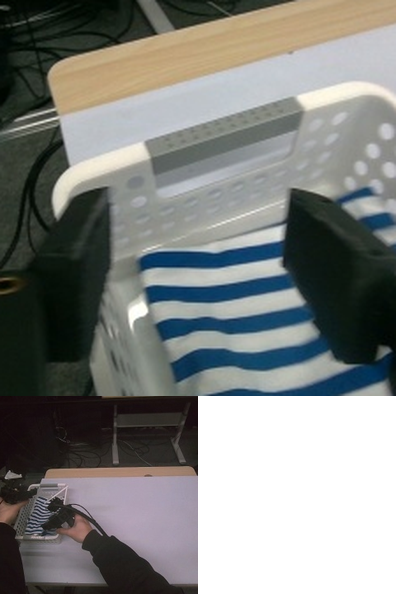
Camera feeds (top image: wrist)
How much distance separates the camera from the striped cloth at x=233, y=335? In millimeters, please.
193 mm.

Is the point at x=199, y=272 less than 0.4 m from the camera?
Yes.

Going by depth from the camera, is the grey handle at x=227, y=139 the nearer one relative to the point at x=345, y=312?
No.

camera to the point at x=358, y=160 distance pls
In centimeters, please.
22.7 cm.

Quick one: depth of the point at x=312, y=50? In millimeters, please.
331 mm.

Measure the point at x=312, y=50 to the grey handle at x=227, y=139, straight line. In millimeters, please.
193 mm.

